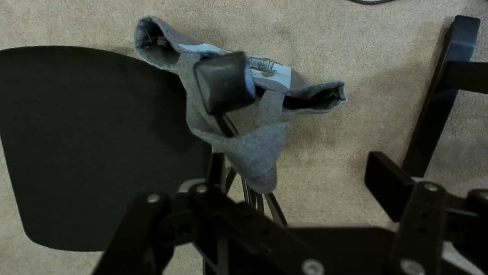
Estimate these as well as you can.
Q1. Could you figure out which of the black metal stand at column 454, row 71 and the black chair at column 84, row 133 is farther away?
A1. the black metal stand

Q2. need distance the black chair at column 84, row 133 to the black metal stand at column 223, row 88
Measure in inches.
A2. about 21.4 inches

